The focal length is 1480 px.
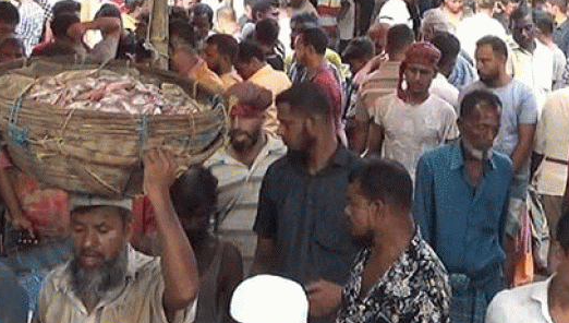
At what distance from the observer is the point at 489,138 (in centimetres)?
683

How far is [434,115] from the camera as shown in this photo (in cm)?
856

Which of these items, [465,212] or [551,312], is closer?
[551,312]

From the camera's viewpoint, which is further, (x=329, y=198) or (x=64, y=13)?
(x=64, y=13)

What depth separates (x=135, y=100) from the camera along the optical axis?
4332 millimetres

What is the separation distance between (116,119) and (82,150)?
0.41ft

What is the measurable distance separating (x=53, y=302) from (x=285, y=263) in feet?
5.56

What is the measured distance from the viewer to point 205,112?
14.4ft

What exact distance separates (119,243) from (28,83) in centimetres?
56

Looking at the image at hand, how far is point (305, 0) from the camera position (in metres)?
15.9

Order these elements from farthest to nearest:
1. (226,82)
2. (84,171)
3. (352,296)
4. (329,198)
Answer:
(226,82) > (329,198) > (352,296) > (84,171)

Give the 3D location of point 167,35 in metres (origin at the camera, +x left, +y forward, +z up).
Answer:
(0.41, 5.24, 0.45)

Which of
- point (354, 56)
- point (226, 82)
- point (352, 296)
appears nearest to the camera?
point (352, 296)

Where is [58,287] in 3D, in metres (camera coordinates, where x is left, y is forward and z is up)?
(0.70, 4.60, -0.39)

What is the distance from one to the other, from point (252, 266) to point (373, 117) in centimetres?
270

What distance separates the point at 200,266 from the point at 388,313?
3.34 ft

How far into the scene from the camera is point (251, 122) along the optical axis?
6928mm

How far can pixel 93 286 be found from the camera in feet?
14.9

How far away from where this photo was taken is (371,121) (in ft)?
29.5

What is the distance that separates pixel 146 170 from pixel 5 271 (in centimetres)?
67

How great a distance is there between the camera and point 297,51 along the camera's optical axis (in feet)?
33.5

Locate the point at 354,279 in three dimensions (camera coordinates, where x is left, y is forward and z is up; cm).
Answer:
(-24, 506, -41)

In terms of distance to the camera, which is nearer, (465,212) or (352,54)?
(465,212)
